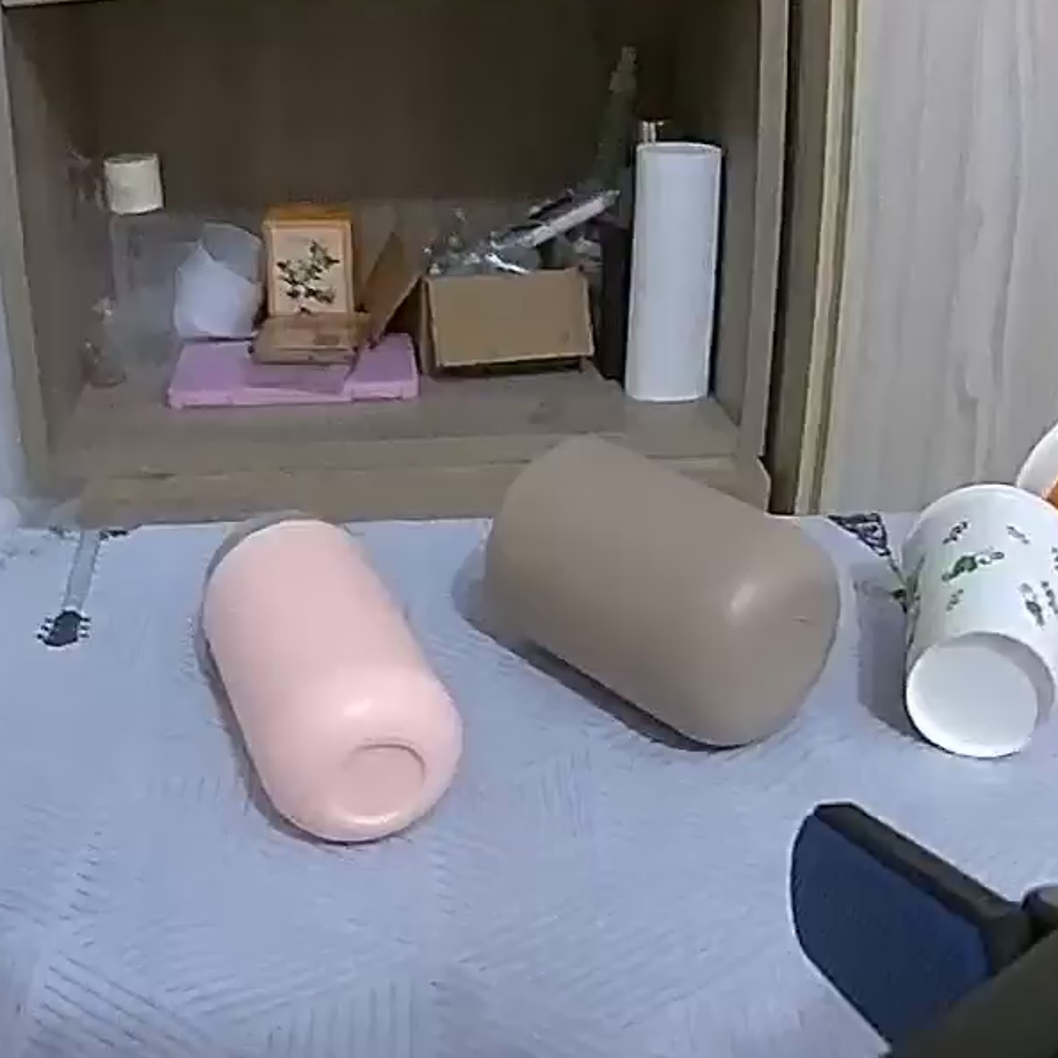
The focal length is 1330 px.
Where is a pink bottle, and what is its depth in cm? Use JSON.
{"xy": [341, 711], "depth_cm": 36.6}
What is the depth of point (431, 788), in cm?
37.9
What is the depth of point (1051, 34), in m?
0.680
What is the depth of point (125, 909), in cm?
36.3
